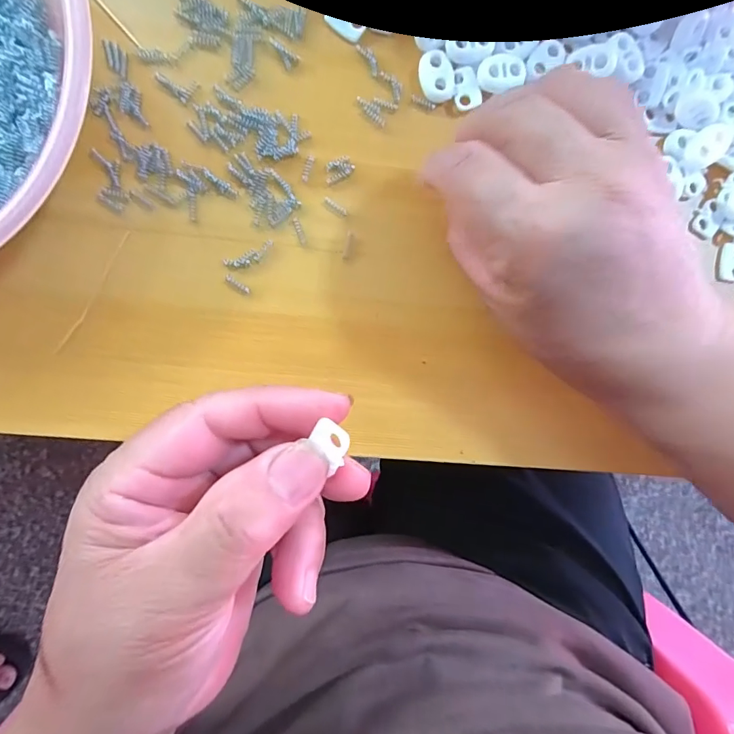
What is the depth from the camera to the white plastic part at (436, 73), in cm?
20.4
